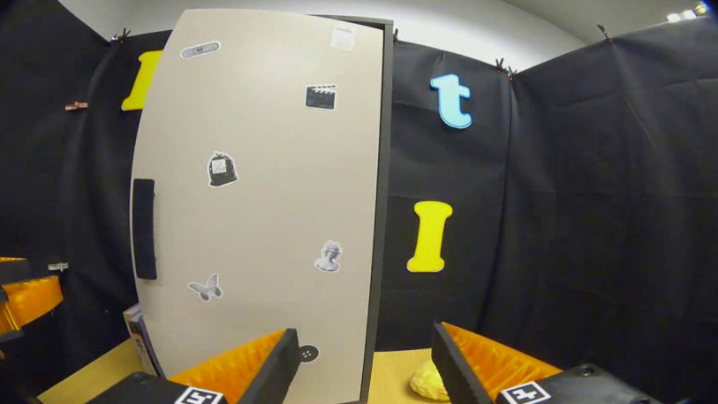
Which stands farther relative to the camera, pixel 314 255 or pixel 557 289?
pixel 557 289

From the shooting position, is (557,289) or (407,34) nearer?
(557,289)

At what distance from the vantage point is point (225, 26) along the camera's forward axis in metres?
0.270

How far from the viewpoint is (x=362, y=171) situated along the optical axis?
0.350m

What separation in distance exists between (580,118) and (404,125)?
1.864ft

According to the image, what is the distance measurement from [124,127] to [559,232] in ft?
4.729

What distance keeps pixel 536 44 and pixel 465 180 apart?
3.738ft

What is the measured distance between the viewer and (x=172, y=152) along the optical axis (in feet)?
0.863

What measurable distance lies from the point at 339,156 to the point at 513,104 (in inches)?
35.87

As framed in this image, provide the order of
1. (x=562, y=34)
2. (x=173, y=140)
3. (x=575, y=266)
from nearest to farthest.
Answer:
(x=173, y=140)
(x=575, y=266)
(x=562, y=34)

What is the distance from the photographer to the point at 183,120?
26.5 cm

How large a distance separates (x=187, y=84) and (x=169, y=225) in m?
0.189

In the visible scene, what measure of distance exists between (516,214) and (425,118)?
1.588 ft

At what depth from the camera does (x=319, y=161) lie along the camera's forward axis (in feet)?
1.085

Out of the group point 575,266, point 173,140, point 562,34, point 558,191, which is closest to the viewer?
point 173,140

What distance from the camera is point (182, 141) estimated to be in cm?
26.7

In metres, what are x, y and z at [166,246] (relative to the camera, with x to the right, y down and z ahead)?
(-0.219, 0.057, 0.263)

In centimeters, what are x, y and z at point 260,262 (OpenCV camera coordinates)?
(-11.5, 8.0, 30.8)

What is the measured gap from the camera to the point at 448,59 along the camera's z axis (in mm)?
904

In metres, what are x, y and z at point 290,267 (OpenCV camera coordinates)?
(-0.081, 0.089, 0.322)

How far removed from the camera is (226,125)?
0.941 feet

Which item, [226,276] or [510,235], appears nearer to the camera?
[226,276]

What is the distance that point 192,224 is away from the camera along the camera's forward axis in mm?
276
